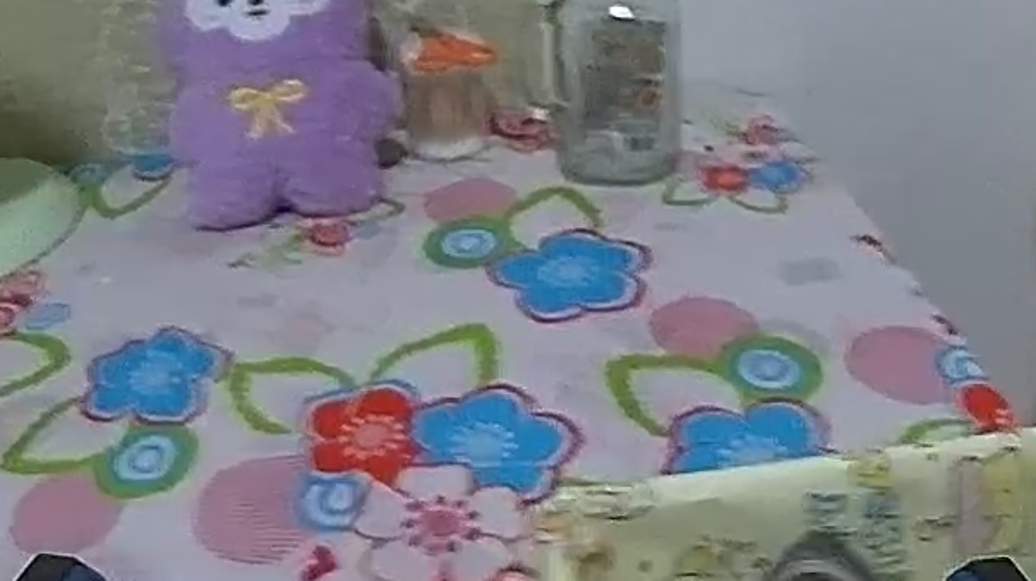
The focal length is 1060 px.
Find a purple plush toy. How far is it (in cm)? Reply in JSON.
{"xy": [285, 110], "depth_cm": 60.3}
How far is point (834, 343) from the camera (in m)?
0.488
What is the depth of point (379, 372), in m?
0.491
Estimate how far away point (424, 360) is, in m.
0.495
